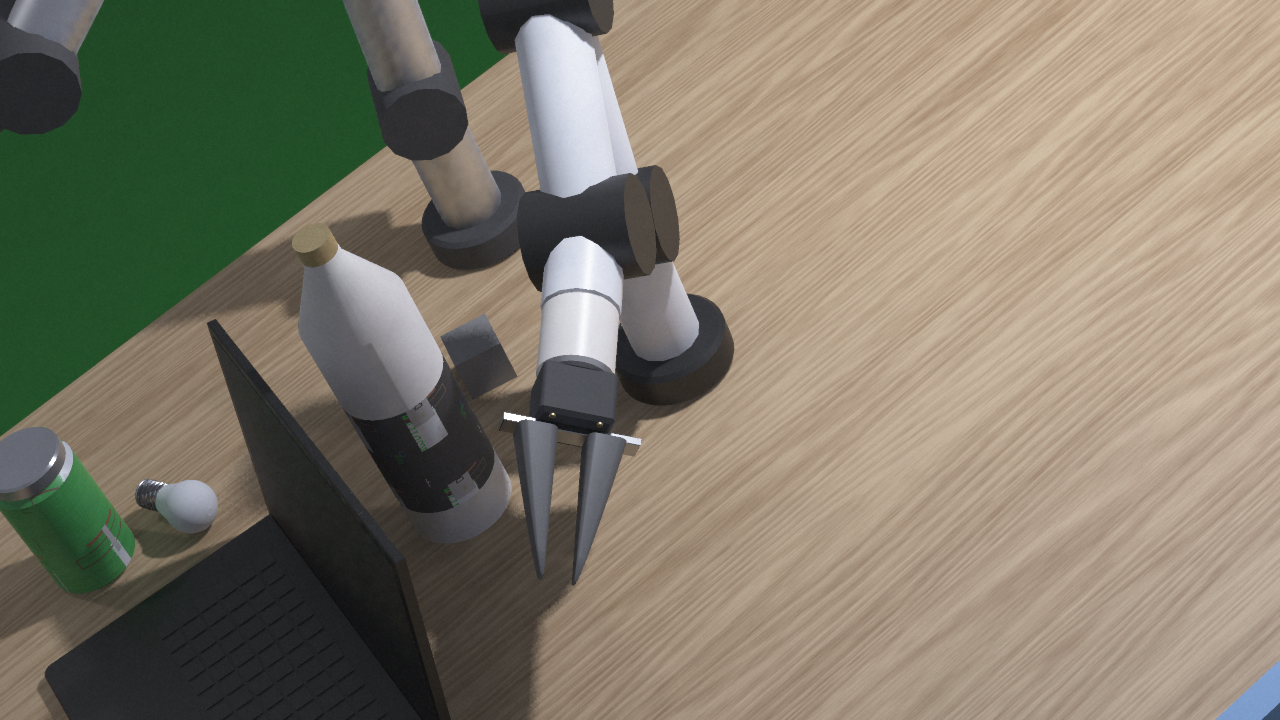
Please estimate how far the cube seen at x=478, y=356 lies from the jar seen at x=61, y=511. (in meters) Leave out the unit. 0.36
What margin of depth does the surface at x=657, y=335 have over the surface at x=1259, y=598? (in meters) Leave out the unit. 0.27
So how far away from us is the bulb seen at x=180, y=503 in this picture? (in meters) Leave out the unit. 2.08
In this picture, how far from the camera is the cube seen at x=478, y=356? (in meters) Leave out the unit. 2.09
